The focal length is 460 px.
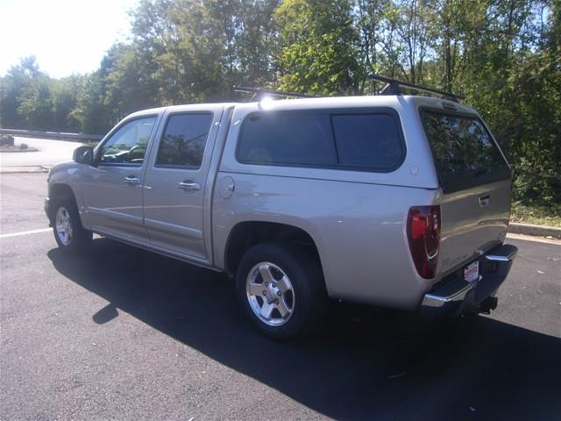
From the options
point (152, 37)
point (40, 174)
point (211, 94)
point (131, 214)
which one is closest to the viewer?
point (131, 214)

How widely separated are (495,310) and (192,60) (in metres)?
19.8

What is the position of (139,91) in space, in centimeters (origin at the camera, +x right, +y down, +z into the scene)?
(-925, -781, 3028)

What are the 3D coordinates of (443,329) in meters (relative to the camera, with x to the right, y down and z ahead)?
(1.41, 1.02, 3.96)

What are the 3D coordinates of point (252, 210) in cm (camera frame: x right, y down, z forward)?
(-23, 0, 365)

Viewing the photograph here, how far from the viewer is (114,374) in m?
3.25

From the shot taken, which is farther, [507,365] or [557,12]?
[557,12]

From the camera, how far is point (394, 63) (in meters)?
11.2

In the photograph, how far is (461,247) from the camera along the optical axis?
3256 mm

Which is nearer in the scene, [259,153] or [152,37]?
[259,153]

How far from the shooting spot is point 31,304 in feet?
14.6

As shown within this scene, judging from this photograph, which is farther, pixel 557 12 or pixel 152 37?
pixel 152 37

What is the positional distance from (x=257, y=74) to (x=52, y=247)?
15.8 m

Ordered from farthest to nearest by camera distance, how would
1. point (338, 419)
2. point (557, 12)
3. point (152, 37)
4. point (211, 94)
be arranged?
point (152, 37) → point (211, 94) → point (557, 12) → point (338, 419)

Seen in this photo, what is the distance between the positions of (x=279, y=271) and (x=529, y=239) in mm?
5227

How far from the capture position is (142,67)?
29453 mm

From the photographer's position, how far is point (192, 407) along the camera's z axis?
2.88 m

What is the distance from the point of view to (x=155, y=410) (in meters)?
2.85

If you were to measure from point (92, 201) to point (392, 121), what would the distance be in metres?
3.81

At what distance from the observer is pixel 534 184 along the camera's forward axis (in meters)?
9.20

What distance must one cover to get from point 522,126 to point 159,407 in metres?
9.29

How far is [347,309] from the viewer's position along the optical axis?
4.40 metres

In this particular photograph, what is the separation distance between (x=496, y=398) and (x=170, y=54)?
22179mm
